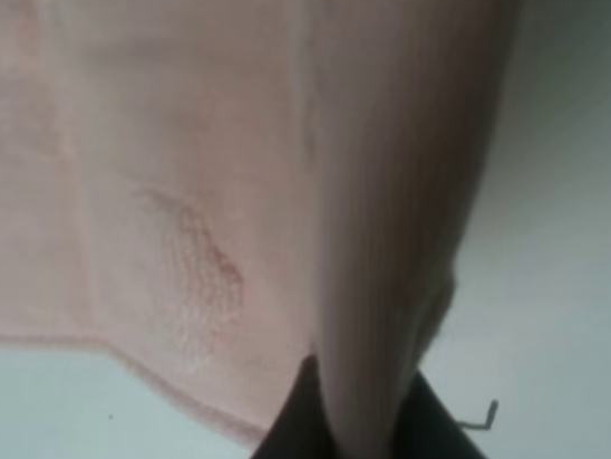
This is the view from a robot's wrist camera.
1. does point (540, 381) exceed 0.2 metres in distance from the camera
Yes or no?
no
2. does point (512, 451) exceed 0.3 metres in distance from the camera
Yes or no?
no
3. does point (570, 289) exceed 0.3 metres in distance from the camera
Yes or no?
no
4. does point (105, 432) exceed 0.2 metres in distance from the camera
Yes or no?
no
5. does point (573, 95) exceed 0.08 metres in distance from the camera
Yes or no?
yes
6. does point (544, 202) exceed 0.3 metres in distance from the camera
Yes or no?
no
